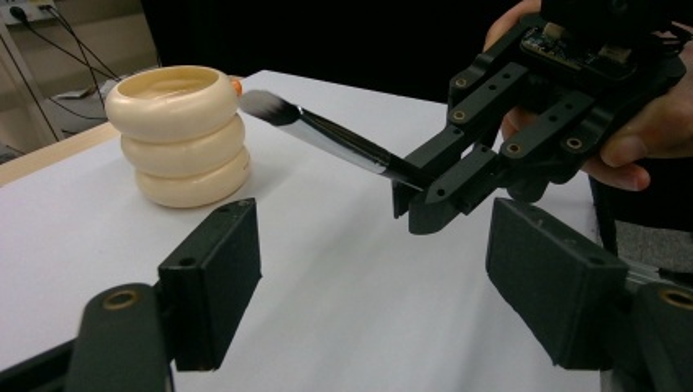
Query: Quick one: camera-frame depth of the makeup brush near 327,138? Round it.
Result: 8 centimeters.
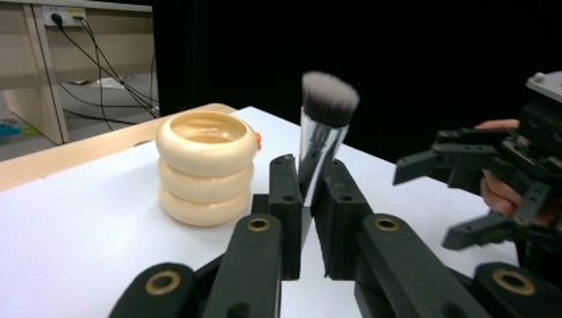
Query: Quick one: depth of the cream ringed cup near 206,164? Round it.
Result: 26 centimeters.
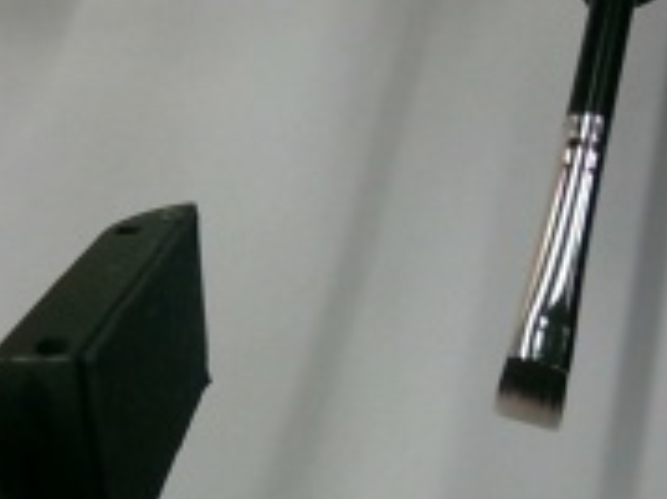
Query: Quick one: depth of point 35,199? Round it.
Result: 24 centimeters.
